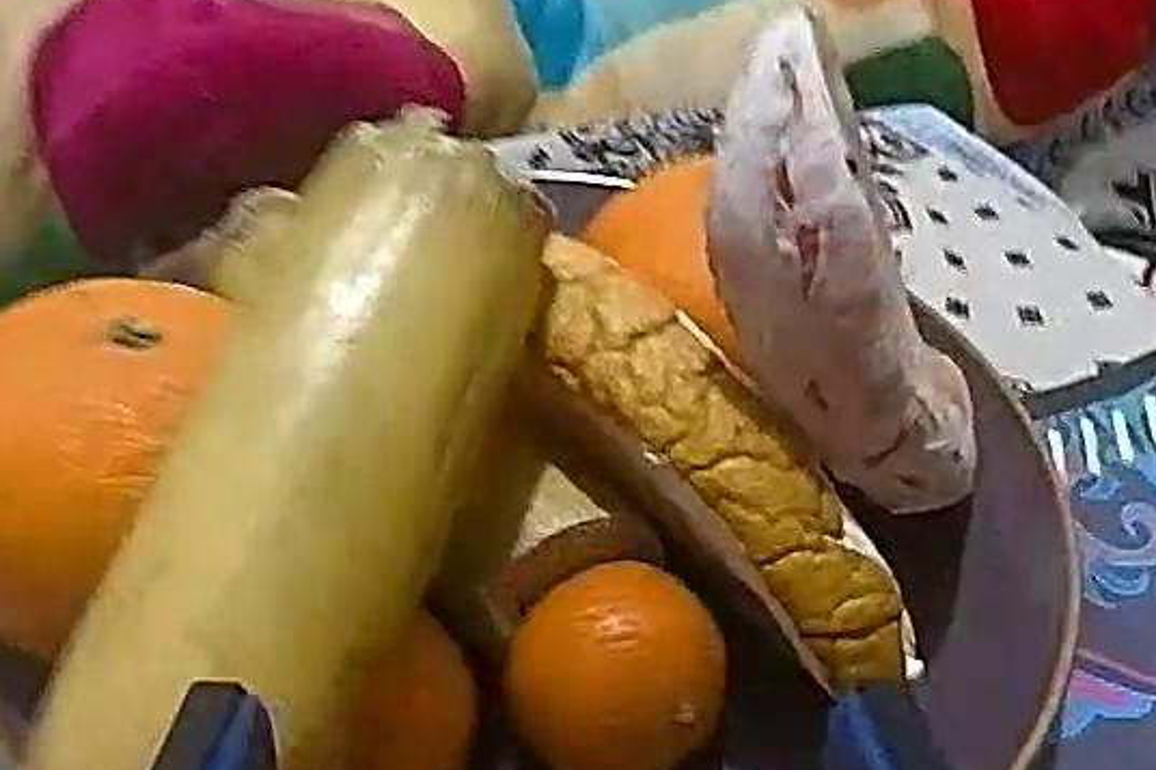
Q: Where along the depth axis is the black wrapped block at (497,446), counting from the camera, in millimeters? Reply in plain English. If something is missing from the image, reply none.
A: none
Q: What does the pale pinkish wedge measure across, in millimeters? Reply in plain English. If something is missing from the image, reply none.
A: About 24 millimetres across.
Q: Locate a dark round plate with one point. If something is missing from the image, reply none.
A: (1008,628)
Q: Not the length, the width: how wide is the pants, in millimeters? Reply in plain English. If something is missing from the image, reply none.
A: none
